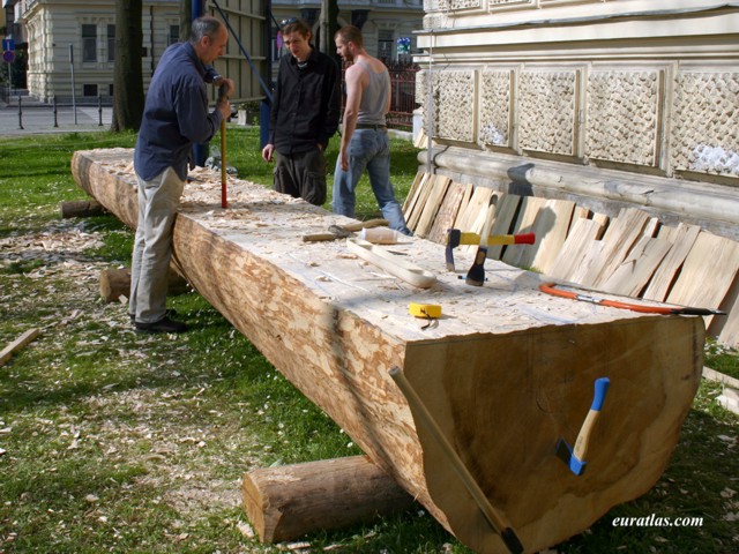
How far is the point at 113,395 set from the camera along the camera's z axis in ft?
15.5

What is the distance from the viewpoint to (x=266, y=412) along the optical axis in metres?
4.48

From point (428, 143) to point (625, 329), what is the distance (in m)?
6.13

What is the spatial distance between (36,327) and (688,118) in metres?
4.36

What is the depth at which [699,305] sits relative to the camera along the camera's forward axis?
537 centimetres

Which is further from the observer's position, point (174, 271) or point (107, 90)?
point (107, 90)

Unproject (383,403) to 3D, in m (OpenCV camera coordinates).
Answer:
(0.05, 0.41, 3.01)

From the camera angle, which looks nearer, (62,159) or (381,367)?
(381,367)

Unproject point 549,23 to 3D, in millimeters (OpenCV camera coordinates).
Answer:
(1354, -1911, 7070)

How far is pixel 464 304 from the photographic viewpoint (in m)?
3.36

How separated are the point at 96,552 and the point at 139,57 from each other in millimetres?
16182

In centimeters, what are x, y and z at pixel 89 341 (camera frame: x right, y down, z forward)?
(-168, 39, 564)

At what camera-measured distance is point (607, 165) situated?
682 centimetres

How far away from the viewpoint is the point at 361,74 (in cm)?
694

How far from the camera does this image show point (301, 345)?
12.1 feet

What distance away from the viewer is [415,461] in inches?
115

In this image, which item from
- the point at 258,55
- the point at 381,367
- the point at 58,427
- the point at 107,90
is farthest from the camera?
the point at 107,90

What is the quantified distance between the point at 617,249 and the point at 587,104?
132cm

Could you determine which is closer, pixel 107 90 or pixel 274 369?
pixel 274 369

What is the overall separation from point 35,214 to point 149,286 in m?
4.96

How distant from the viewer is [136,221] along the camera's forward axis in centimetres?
713

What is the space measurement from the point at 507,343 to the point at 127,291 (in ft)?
13.6

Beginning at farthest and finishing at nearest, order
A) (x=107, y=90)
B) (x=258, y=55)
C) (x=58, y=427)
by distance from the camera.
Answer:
(x=107, y=90) → (x=258, y=55) → (x=58, y=427)
